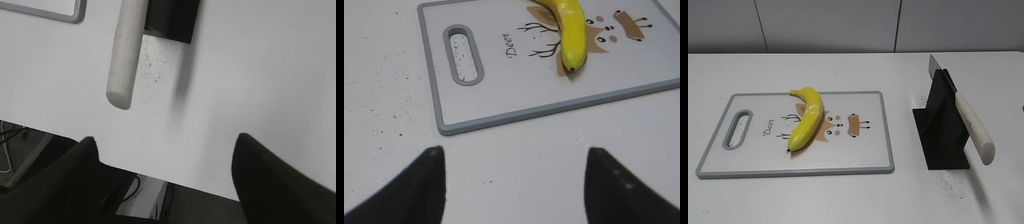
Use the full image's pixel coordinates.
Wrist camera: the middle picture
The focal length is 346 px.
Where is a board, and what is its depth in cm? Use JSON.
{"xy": [494, 113], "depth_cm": 40.7}
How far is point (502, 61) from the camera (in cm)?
46.1
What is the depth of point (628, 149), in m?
0.391
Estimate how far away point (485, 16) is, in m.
0.514
